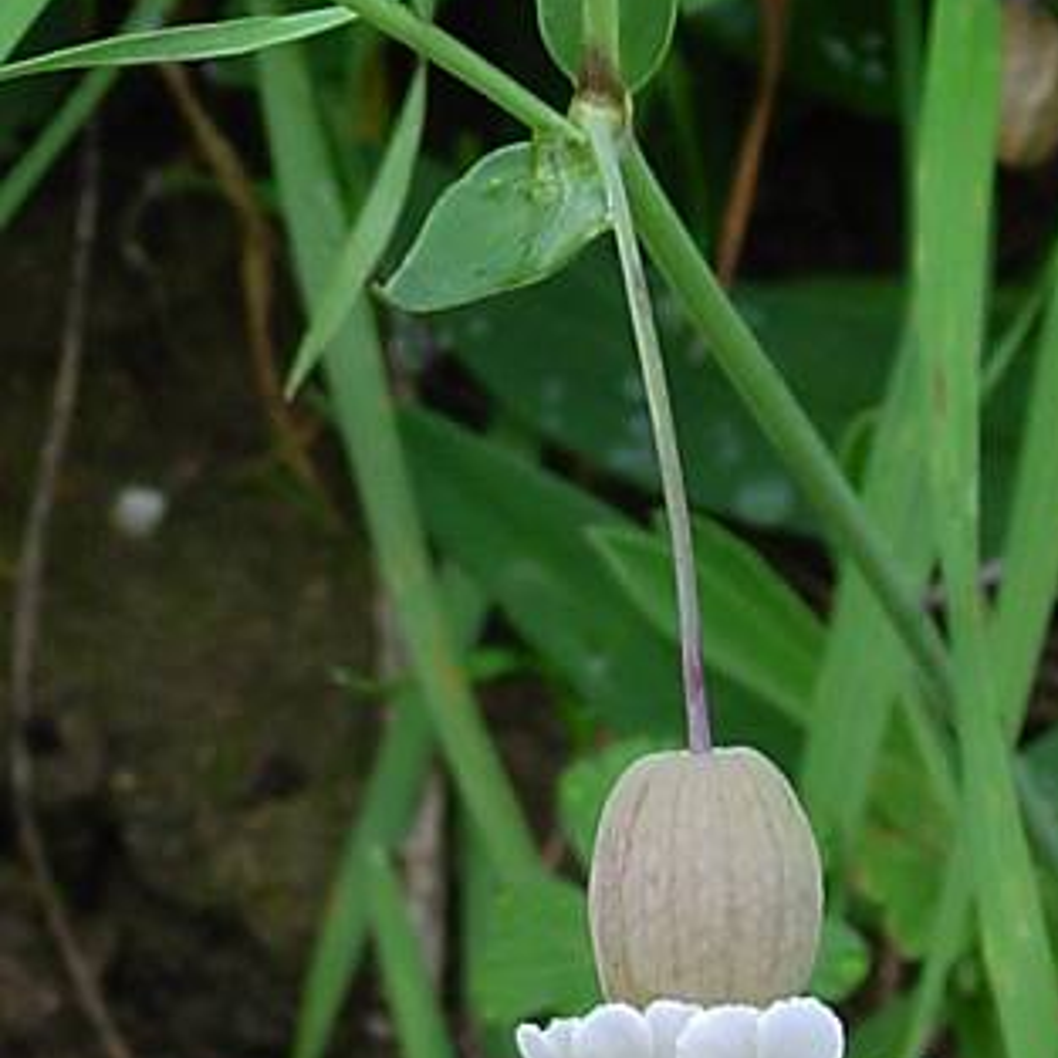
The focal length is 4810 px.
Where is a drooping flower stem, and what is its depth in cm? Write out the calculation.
Position in the image: (657, 410)
Opposite edges: (603, 106), (704, 748)
Size in pixels = sqrt((704 - 603)^2 + (748 - 106)^2) = 650 px
Actual size: about 3.6 cm
Distance from the camera = focal length * actual size / size in pixels = 4810 * 3.6 / 650 = 26.6 cm
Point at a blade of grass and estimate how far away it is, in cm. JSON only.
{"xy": [383, 464], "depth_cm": 35.9}
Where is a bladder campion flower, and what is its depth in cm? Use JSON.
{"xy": [708, 965], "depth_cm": 25.0}
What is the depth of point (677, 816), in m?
0.252
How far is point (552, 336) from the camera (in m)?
0.379
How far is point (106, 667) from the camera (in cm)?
39.1
